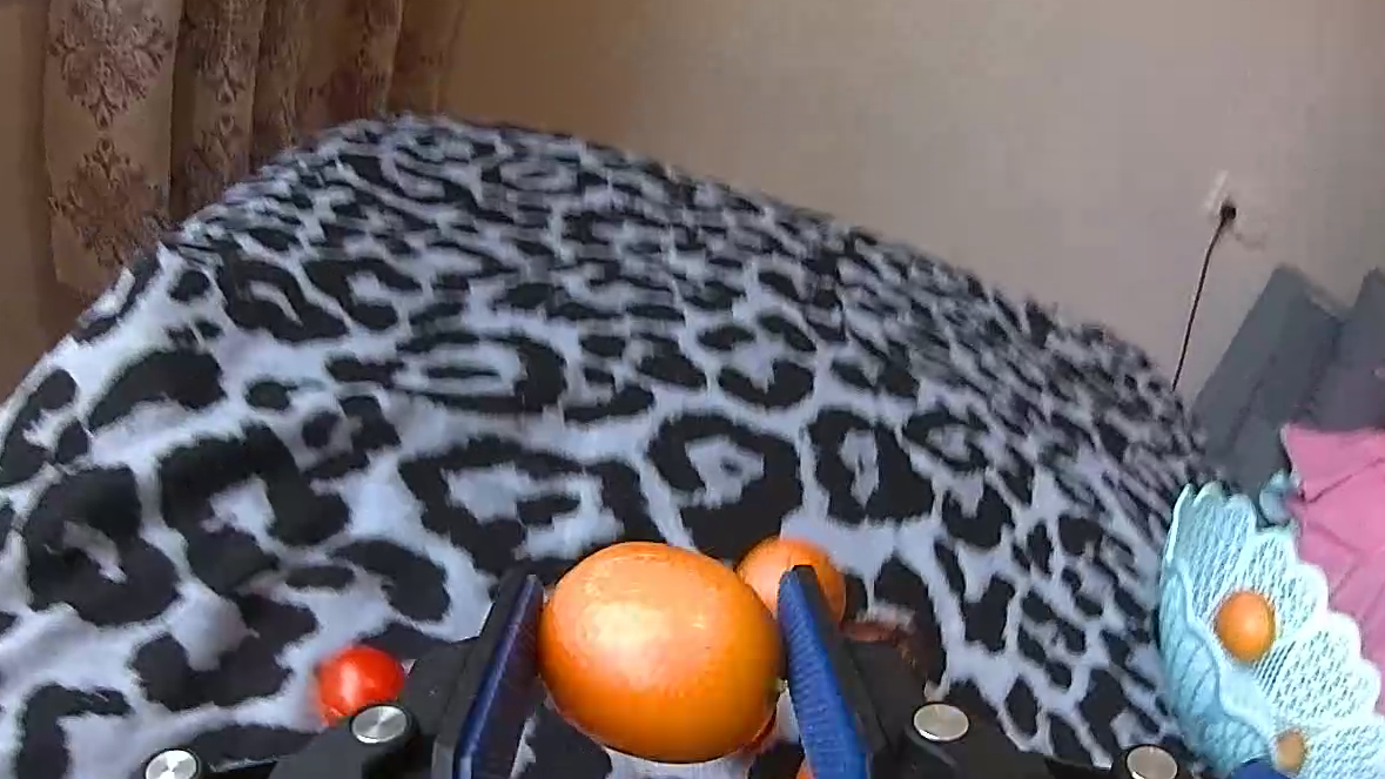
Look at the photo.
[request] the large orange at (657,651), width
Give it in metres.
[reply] 0.04 metres
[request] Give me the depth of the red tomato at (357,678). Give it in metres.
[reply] 0.17 metres
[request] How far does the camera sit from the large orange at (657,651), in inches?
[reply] 4 inches
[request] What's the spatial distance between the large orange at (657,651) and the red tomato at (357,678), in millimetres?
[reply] 108 millimetres
